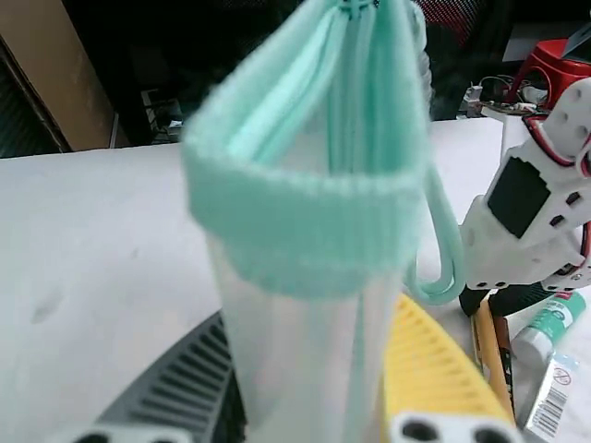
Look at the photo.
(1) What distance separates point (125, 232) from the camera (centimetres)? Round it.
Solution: 36
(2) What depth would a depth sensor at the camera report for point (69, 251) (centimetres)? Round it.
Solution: 34
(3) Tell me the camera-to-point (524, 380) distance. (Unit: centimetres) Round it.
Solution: 25
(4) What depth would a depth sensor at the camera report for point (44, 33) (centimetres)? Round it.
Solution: 101
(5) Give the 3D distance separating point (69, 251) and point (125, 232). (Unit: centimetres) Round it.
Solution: 4
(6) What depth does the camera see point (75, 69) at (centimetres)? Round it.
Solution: 115
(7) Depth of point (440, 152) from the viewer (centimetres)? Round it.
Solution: 43
